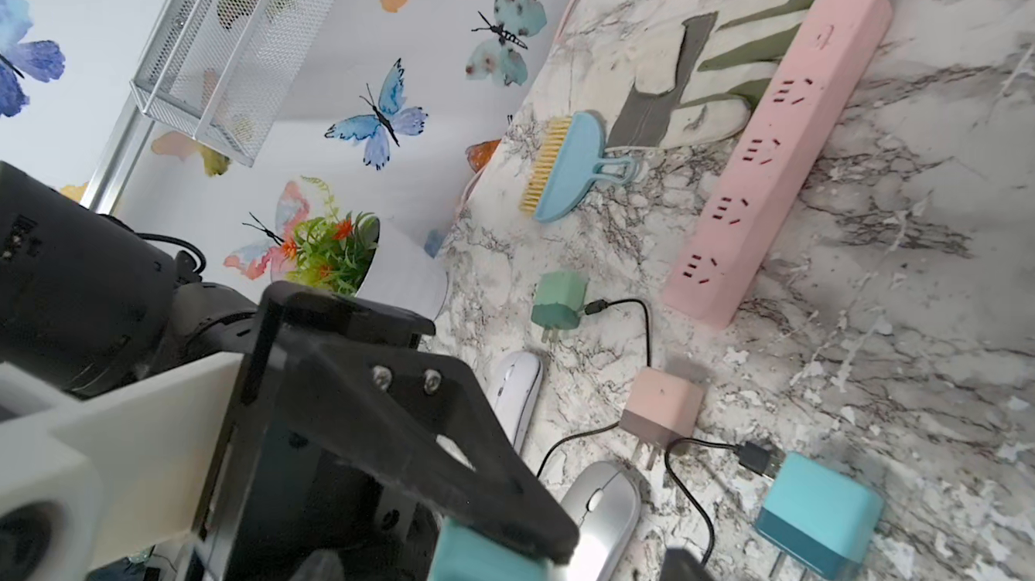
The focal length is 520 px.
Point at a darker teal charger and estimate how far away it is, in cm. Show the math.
Pixel: (818, 518)
Edge pixels: (799, 560), (841, 473)
Apparent size = √((841 - 799)² + (560 - 473)²) = 97 px
True size ≈ 4.4 cm
Distance = focal length × true size / apparent size = 520 × 4.4 / 97 = 23.6 cm
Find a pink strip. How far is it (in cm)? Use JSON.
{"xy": [782, 148], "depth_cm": 33.7}
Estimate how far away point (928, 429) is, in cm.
25.0
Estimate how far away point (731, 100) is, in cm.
40.6
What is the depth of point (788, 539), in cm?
25.4
